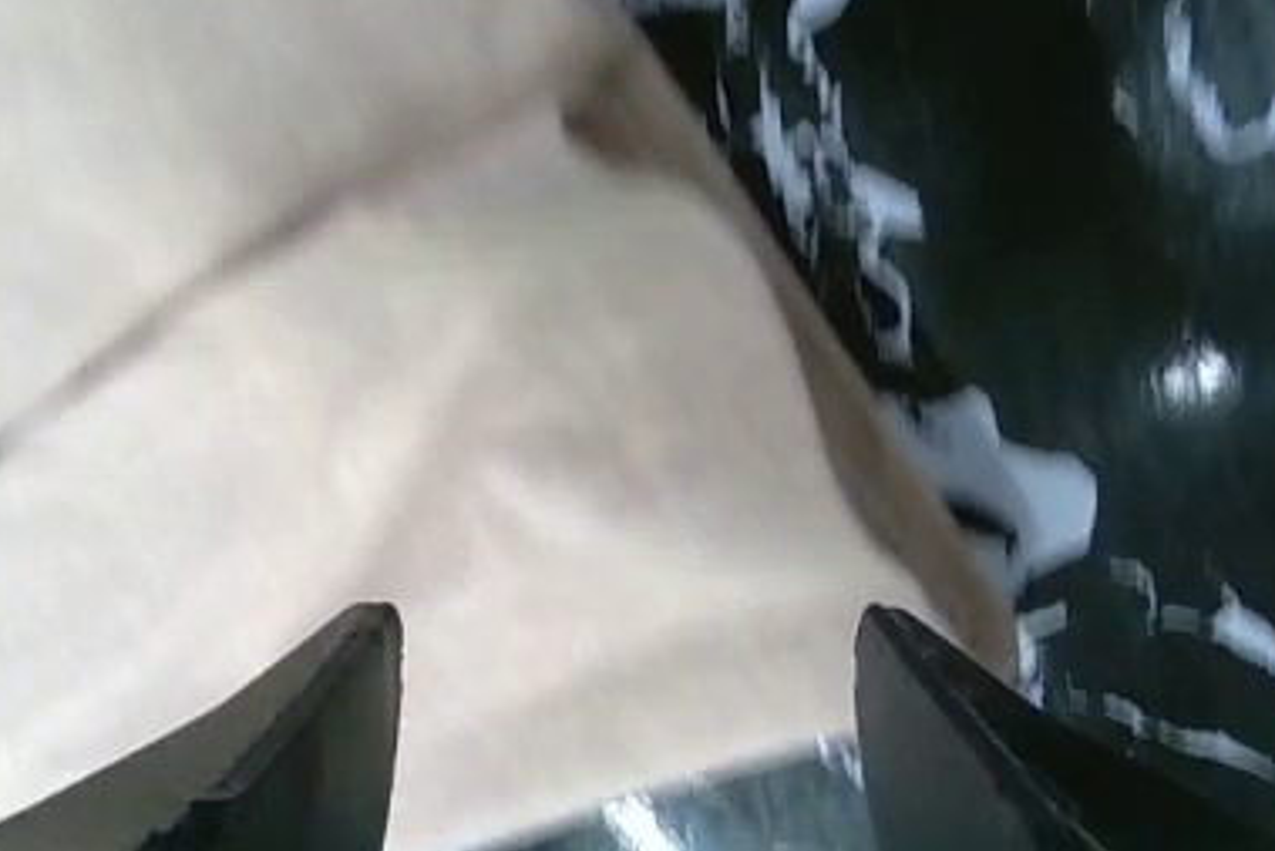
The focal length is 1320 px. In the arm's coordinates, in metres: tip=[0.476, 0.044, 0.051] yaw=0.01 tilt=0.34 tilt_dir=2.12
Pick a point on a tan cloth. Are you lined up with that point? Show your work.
Tan cloth: at (45, 327)
Spot straight below the gripper: (676, 447)
Offset right in the picture ≈ -0.091 m
Offset up in the picture ≈ 0.013 m
Picture right, in the arm's axes = (cos(yaw), sin(yaw)) = (cos(0.01), sin(0.01)) = (1.000, 0.010)
Picture up, in the arm's axes = (-sin(yaw), cos(yaw)) = (-0.010, 1.000)
Move = offset right × picture right + offset up × picture up = -0.091 × (1.000, 0.010) + 0.013 × (-0.010, 1.000) = (-0.091, 0.012) m
New position = tip + move = (0.476, 0.044) + (-0.091, 0.012) = (0.385, 0.056) m
Length of the move = √((-0.091)² + 0.012²) = 0.092 m
Lined up (within 0.02 m)? 0.092 ≥ 0.02, so no
